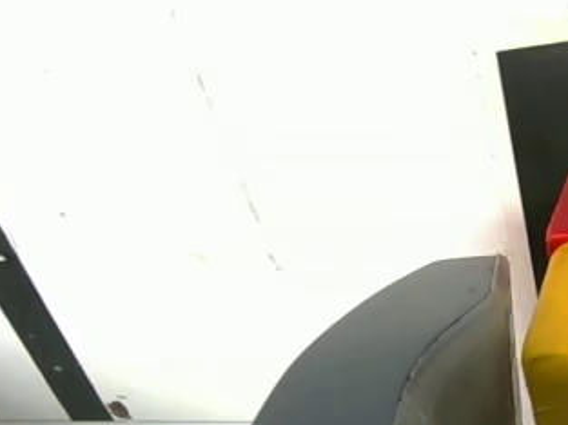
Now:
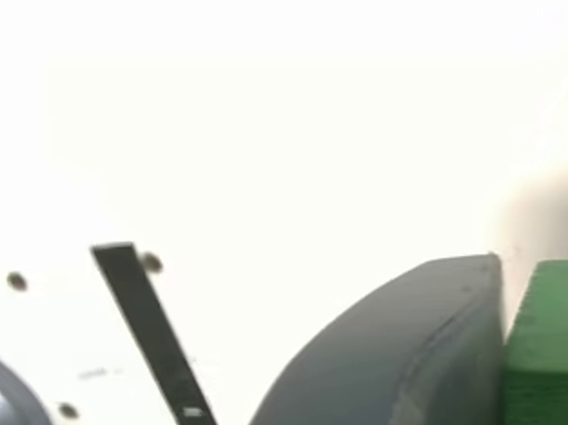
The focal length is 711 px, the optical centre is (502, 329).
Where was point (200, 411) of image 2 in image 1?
[4, 257]
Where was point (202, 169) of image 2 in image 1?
out of view
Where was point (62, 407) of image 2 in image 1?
out of view
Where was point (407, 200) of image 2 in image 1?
out of view
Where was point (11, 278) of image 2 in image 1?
out of view
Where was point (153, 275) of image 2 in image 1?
out of view
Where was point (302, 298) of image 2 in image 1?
[98, 75]
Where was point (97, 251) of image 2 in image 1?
out of view
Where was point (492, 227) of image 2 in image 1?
out of view
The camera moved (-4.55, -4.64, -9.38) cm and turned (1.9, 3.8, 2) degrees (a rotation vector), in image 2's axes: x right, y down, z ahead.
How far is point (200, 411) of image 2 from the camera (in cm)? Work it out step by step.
In image 1: (4, 257)
Lens distortion: too large to triangulate
Depth by eye ~ 31.5 cm
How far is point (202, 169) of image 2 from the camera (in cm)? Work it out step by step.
In image 1: out of view, so can't triangulate
Depth by eye ~ 25.5 cm
